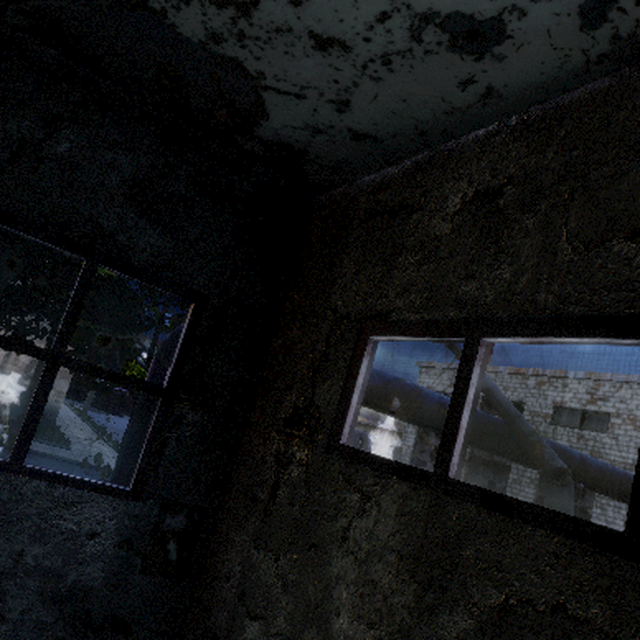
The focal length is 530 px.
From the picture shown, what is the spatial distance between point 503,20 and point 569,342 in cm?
220

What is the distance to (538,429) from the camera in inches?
1193

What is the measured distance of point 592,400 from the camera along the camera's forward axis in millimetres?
28666

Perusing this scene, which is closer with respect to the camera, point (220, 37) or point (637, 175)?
point (637, 175)

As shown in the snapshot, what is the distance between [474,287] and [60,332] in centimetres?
406

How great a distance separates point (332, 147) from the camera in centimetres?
584

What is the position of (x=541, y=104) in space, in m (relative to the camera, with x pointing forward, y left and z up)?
(4.48, -1.71, 1.70)

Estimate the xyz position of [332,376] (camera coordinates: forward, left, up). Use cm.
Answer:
(540, -9, -57)

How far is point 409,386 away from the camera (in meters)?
9.11

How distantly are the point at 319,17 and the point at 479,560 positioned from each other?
157 inches

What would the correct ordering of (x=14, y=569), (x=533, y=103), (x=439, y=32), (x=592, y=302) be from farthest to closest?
(x=14, y=569)
(x=533, y=103)
(x=439, y=32)
(x=592, y=302)

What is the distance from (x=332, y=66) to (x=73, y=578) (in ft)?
18.5

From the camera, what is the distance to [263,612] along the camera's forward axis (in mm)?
4924

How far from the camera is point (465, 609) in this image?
135 inches

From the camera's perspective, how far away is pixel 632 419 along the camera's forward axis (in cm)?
2694

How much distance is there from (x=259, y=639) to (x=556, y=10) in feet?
17.9

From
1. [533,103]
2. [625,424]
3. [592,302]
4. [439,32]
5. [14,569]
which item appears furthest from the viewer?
[625,424]

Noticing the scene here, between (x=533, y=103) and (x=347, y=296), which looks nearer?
(x=533, y=103)

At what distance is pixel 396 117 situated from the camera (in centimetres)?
508

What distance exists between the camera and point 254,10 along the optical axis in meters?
4.15

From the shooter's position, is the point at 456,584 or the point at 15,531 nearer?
the point at 456,584

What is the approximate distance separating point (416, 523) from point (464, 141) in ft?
11.1

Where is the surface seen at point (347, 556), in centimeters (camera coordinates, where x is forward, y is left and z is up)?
(435, -19, -192)
